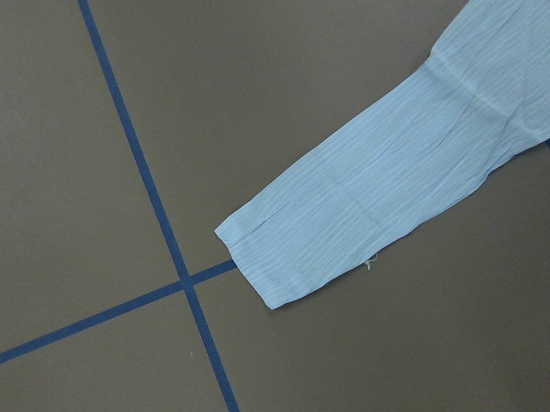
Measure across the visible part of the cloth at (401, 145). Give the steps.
Real size ≈ 13.1 cm
Edge pixels: (368, 108), (453, 203)
Size in the image = sqrt((453 - 368)^2 + (203 - 108)^2) = 127 px
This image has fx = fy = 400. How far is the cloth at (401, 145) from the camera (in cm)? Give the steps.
Distance from the camera = focal length * real size / size in the image = 400 * 13.1 / 127 = 41.3 cm
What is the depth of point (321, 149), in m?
0.415
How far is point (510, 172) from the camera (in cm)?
40.8
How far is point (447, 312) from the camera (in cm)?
39.5
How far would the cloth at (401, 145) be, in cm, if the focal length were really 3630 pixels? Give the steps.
Distance from the camera = focal length * real size / size in the image = 3630 * 13.1 / 127 = 374.4 cm
